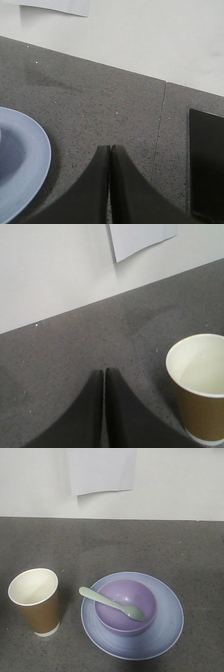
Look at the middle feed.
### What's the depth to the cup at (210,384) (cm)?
Its depth is about 31 centimetres.

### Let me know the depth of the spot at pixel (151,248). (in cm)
Close to 60 centimetres.

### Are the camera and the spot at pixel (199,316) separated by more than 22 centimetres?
Yes

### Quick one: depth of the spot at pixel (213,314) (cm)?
The spot at pixel (213,314) sits about 50 centimetres away.

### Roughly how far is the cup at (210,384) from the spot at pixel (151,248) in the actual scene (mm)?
Around 419 millimetres.

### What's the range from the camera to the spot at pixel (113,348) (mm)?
It's about 480 millimetres away.

